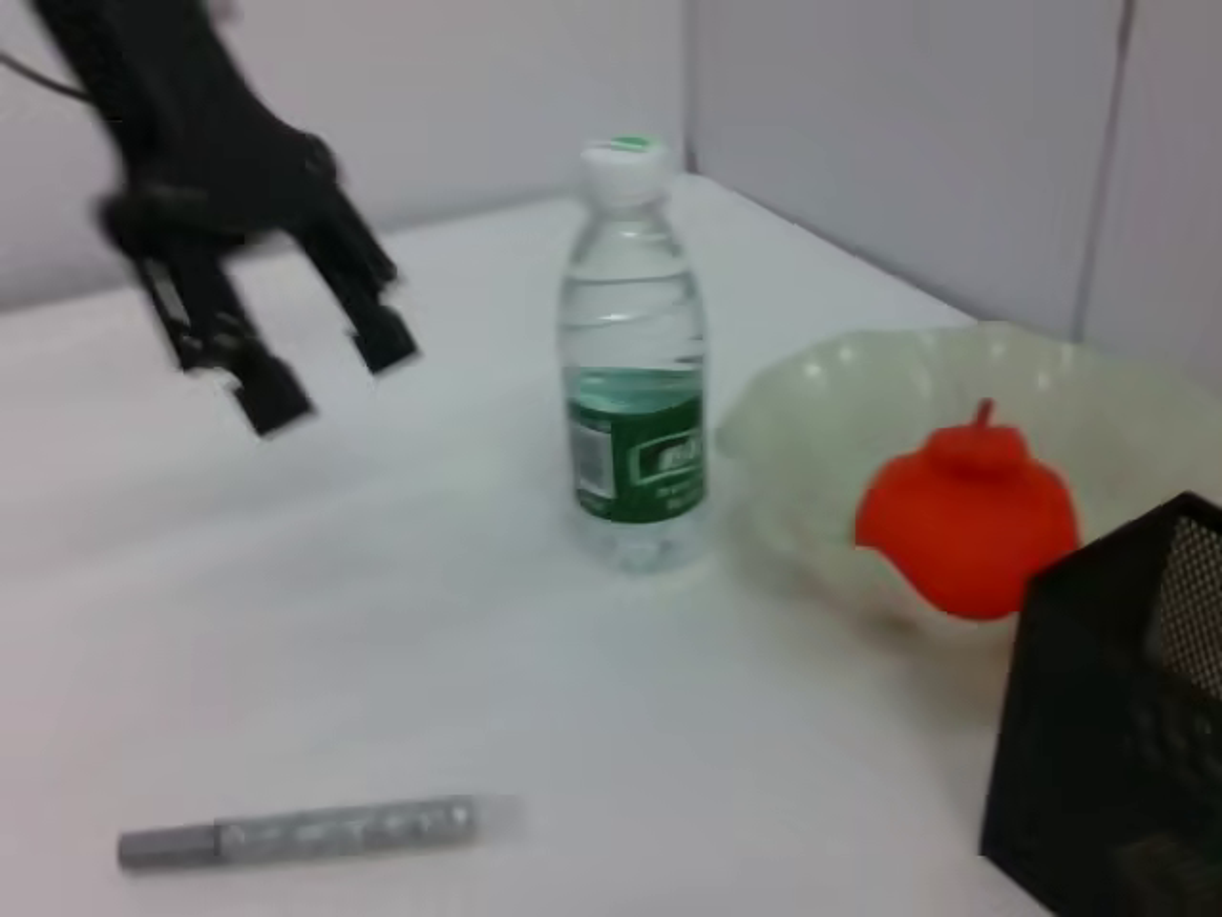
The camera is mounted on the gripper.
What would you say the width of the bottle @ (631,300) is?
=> My estimate is 2.2 inches.
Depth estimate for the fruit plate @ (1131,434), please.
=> Roughly 20.1 inches from the viewpoint.
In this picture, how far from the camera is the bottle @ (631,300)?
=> I'd estimate 17.3 inches.
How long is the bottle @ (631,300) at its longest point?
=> Estimated 7.1 inches.
